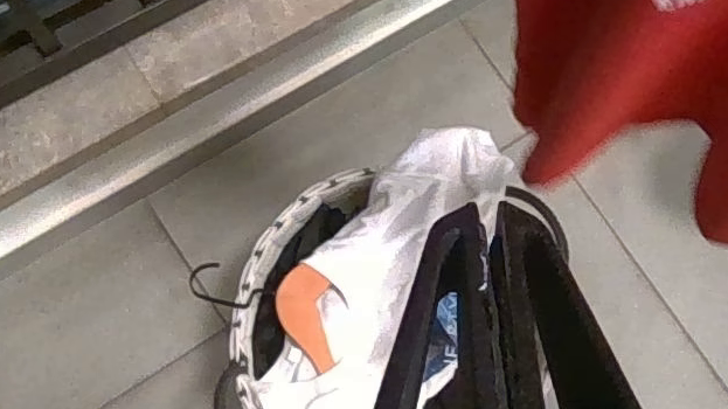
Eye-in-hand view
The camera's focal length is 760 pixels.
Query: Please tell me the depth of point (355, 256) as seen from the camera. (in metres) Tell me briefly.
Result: The camera is 0.834m from point (355, 256).
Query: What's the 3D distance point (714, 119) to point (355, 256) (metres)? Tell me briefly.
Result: 0.446m or so.
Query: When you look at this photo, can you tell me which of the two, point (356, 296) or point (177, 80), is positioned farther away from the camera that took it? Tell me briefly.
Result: Point (177, 80) is further away.
